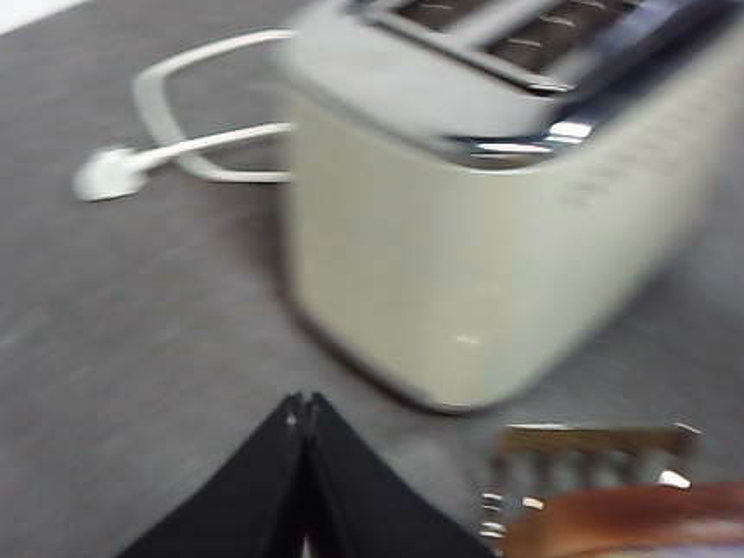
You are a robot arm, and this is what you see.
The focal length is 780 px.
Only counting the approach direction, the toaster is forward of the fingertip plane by 20 cm.
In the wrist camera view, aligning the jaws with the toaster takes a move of 8 cm right and 2 cm up.
